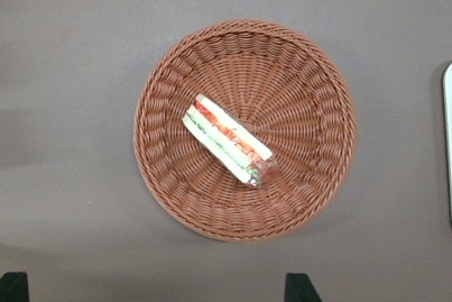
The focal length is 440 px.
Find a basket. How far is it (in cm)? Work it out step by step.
Location: (302, 80)
Edge pixels: (134, 130), (356, 130)
Size in the image = 356 − 134 = 222 px
Actual size ≈ 29.7 cm
Depth = focal length × actual size / size in the image = 440 × 29.7 / 222 = 58.9 cm
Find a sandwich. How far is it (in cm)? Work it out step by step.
Location: (226, 140)
Edge pixels: (189, 107), (264, 173)
Size in the image = √((264 − 189)² + (173 − 107)²) = 100 px
Actual size ≈ 13.6 cm
Depth = focal length × actual size / size in the image = 440 × 13.6 / 100 = 59.8 cm
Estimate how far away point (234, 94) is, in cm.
62.0
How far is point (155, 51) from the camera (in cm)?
63.0
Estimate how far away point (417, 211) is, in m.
0.62
